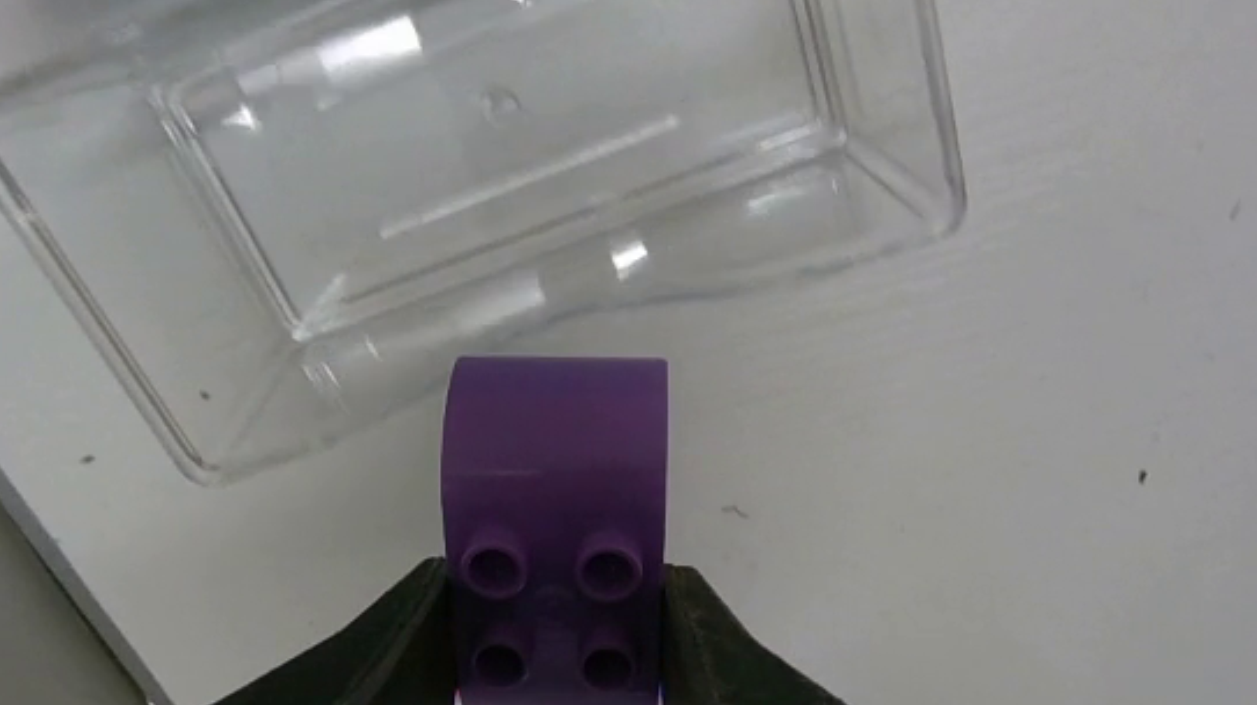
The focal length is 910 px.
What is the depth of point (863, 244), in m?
0.228
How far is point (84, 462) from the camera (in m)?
0.259
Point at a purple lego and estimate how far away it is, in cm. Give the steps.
Pixel: (555, 439)
Opposite edges: (447, 535), (662, 539)
Apparent span = sqrt((662 - 447)**2 + (539 - 535)**2) = 215 px
Real span ~ 3.1 cm
Distance from the camera = focal length * real span / apparent span = 910 * 3.1 / 215 = 13.1 cm
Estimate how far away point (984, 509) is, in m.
0.268
